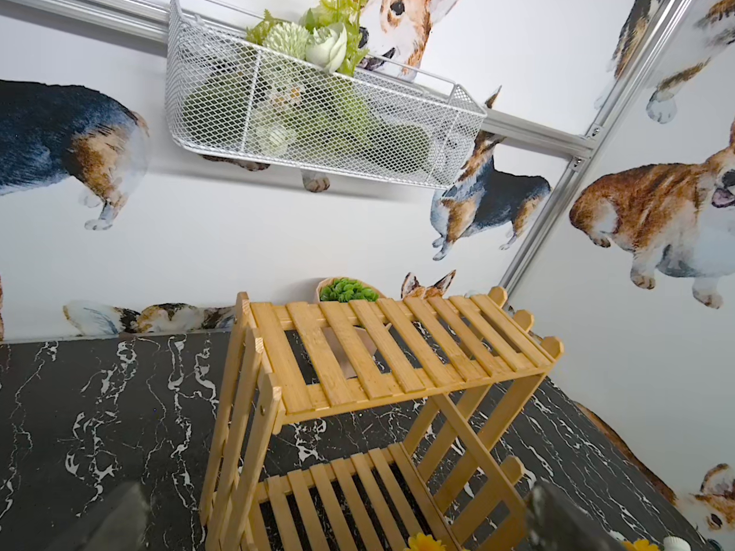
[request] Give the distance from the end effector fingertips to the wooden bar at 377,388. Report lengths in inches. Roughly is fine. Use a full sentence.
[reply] The distance separating the wooden bar at 377,388 from the fingertips is 7 inches.
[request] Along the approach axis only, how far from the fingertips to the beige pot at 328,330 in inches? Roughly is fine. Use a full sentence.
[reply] The forward offset of the beige pot at 328,330 from the gripper's fingertips along the gripper's pointing direction is 8 inches.
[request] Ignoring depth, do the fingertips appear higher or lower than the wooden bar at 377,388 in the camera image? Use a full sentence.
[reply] In the camera image, the fingertips appear lower than the wooden bar at 377,388.
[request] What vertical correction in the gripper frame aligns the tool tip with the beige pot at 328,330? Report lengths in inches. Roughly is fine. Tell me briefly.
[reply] Shift 4 inches down.
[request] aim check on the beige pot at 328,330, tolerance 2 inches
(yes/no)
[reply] no
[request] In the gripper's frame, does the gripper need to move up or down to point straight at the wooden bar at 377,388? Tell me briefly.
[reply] Shift down.
